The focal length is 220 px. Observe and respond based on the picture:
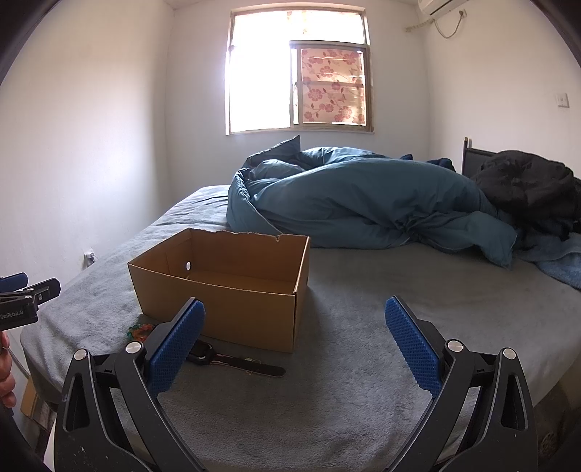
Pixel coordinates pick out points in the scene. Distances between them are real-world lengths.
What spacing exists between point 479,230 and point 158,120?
8.379 feet

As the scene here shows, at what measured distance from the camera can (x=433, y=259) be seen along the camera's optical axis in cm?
60.0

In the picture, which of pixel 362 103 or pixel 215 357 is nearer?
pixel 215 357

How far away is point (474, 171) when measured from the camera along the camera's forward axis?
47.50 inches

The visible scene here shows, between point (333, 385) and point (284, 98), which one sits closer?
point (333, 385)

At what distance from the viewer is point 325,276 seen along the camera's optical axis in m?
0.53

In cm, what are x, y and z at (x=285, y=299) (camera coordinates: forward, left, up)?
(27.0, 1.4, -7.4)

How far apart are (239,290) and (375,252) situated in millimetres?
499

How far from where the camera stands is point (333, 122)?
193.1 cm

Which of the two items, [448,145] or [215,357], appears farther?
[448,145]

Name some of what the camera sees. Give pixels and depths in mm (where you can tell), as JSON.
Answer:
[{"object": "beads", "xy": [140, 331], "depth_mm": 292}, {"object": "blanket", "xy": [363, 363], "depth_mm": 275}, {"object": "pink floral panel", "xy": [332, 85], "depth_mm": 1776}, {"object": "rumpled teal duvet", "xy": [363, 203], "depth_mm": 660}, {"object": "watch", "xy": [232, 361], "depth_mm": 275}, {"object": "black garment", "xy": [526, 185]}]

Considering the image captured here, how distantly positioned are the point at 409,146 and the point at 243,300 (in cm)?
225.0

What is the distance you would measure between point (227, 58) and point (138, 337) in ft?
7.77

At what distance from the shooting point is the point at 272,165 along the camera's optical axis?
2.992ft

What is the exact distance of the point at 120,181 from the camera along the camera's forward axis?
131.1 cm

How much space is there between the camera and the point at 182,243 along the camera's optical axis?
1.578 feet

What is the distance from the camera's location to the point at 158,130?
1705 millimetres

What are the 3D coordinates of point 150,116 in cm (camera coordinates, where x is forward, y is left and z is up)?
(153.7, 138.4, 116.3)
